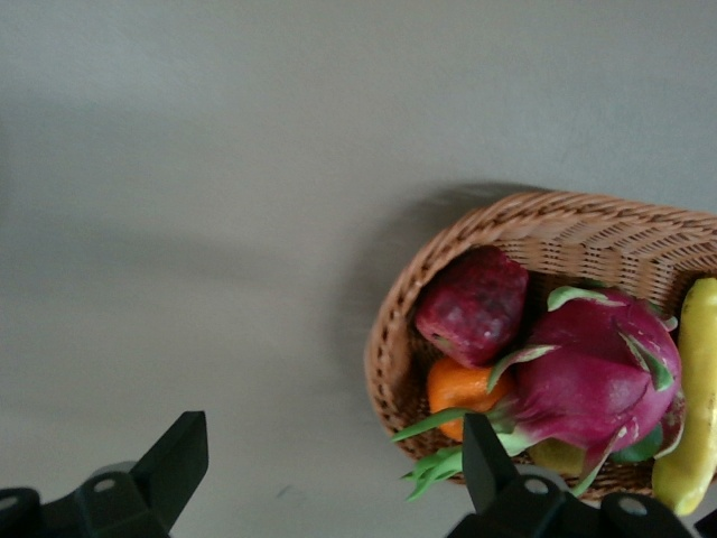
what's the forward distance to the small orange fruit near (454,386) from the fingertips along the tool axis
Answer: Something like 147 millimetres.
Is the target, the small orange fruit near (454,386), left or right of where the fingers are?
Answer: Right!
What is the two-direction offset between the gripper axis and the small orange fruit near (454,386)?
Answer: You'd move 77 millimetres to the right and 32 millimetres down.
